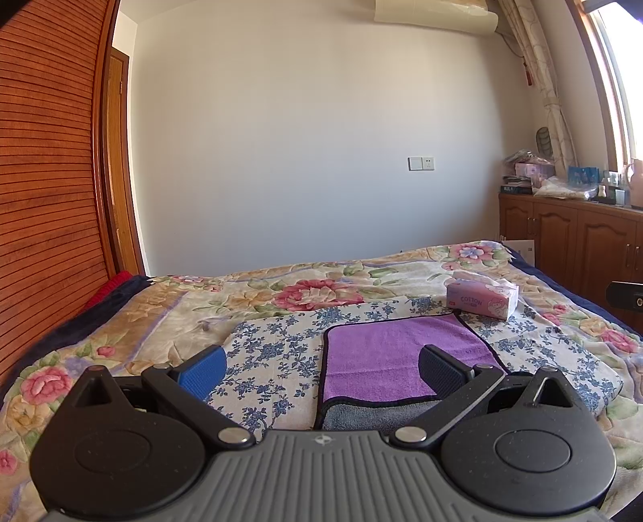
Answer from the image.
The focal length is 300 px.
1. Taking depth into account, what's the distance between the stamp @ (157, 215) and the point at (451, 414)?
not visible
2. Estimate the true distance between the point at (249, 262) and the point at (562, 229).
193.2 cm
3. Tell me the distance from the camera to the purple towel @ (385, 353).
50.7 cm
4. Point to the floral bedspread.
(281, 292)
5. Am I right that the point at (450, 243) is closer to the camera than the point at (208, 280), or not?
no
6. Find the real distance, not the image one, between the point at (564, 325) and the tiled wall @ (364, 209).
no tiled wall in view
